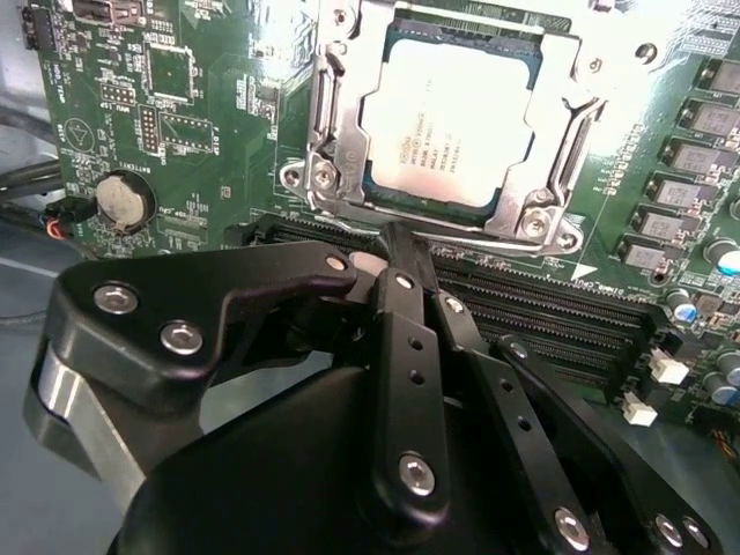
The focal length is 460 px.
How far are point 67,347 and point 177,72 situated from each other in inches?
4.65

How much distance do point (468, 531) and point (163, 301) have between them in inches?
2.32

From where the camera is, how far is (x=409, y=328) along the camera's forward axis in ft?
0.315

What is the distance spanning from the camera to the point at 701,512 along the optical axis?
0.146 meters

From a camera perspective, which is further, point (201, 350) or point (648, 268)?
point (648, 268)

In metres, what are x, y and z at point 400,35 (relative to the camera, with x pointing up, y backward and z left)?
(0.067, -0.126, -0.009)

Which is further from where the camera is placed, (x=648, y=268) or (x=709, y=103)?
(x=648, y=268)

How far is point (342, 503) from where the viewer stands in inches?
2.43

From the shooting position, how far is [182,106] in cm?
15.7

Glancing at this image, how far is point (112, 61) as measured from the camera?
155mm

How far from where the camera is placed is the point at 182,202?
0.176 meters

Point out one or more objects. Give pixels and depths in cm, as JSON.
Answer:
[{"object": "cpu", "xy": [452, 121], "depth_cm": 13.3}, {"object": "green motherboard", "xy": [150, 104], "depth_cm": 15.9}]

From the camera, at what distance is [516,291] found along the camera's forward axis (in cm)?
16.2

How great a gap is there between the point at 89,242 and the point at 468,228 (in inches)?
6.31

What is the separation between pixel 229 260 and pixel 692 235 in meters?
0.138

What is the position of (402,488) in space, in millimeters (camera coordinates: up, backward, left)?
(-28, -60, -5)

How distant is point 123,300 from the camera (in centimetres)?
7.1
